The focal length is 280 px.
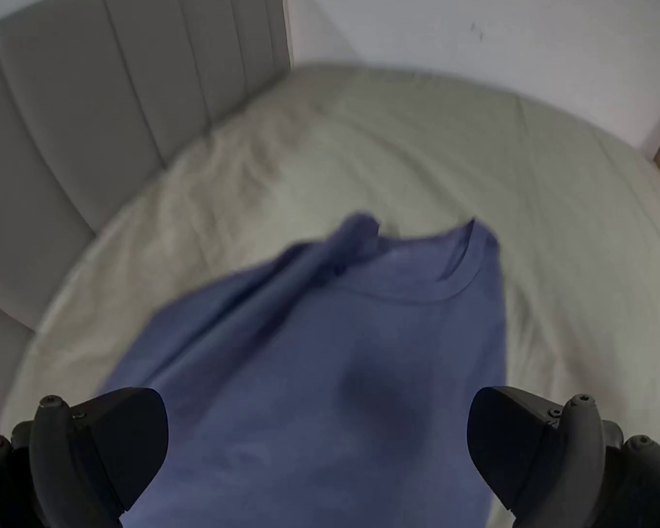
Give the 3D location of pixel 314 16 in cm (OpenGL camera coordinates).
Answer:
(-3.9, 77.7, -63.3)

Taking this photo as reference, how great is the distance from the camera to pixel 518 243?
261 mm

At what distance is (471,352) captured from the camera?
0.19 m

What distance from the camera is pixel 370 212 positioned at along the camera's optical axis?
0.29 m

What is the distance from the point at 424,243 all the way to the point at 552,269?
153 mm

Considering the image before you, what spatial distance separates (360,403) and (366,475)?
0.159 ft

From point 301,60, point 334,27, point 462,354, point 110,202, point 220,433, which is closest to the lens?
point 220,433

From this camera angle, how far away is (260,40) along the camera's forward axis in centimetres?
46.2

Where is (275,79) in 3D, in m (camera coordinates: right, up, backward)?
(-0.130, 0.456, -0.571)

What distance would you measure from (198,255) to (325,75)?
0.79m

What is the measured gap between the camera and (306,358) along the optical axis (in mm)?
189

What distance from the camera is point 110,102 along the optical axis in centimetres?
22.3

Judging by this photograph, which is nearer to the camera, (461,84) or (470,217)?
(470,217)

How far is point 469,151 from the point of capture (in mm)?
398

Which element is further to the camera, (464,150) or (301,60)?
(301,60)

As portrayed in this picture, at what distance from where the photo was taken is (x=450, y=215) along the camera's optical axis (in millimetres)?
289

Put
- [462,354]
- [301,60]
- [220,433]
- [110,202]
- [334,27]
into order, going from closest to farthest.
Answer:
1. [220,433]
2. [462,354]
3. [110,202]
4. [334,27]
5. [301,60]

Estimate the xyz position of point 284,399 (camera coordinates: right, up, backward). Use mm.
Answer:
(-30, -91, -169)

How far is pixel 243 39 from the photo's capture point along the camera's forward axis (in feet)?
1.34

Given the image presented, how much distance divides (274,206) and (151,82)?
258 millimetres

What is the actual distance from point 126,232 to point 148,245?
0.182ft

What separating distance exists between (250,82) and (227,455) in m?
0.62

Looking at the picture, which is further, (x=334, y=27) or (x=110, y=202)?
(x=334, y=27)
